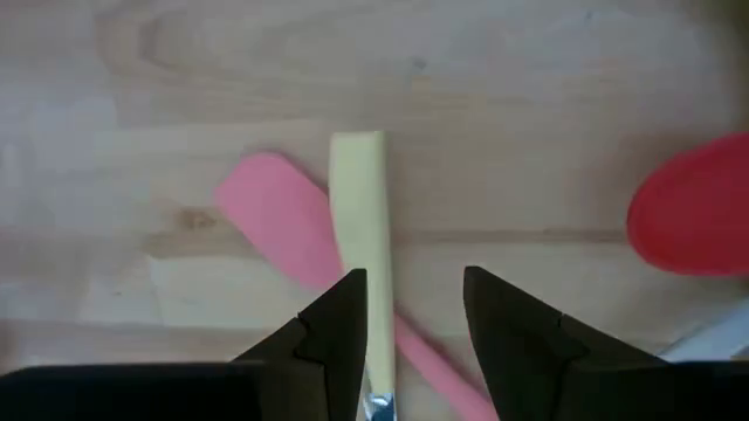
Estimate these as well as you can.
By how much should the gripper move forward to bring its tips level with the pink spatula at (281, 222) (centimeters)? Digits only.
4.5

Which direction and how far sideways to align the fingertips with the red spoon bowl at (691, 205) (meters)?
right: 0.078

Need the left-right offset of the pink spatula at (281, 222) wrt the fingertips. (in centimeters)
left: 4.9

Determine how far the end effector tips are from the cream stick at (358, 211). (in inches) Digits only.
1.5

